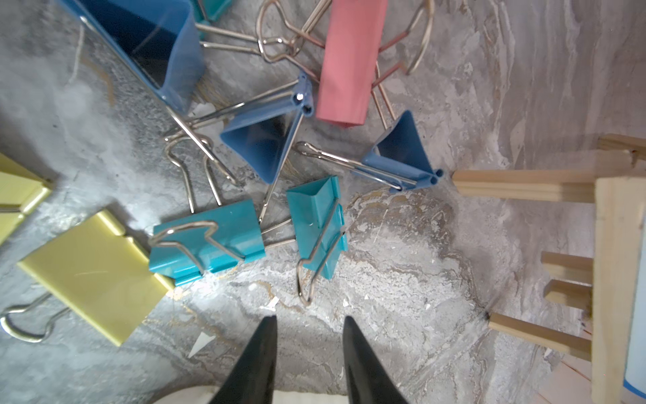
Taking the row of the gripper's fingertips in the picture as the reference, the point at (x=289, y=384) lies below it.
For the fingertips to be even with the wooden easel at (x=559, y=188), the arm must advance 6.8 centimetres.
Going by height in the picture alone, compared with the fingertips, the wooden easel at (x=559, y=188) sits higher.
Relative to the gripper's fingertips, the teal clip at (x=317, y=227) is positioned 0.3 centimetres to the right, 1.6 centimetres up and 4.7 centimetres forward.
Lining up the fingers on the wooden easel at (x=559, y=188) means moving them 15.6 centimetres to the right and 3.0 centimetres up.
